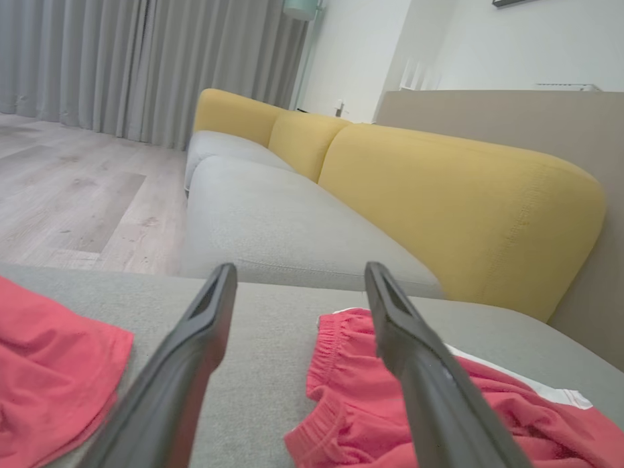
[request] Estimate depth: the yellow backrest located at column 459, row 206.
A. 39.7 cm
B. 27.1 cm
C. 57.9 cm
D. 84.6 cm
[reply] D. 84.6 cm
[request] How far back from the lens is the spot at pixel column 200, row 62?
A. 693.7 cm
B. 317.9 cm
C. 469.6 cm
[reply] B. 317.9 cm
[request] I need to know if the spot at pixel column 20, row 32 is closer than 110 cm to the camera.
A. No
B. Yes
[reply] A. No
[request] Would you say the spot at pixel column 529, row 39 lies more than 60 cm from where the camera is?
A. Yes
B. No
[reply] A. Yes
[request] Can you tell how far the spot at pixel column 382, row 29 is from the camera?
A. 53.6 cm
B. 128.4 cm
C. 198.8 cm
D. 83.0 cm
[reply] C. 198.8 cm
